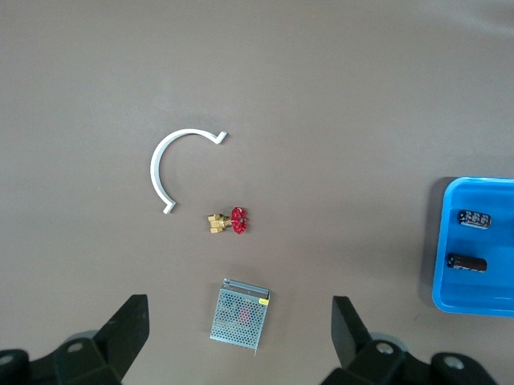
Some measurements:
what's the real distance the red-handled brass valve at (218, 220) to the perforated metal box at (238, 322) 21.2 cm
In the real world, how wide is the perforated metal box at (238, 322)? 9.8 cm
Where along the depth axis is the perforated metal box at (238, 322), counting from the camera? 62.8 cm
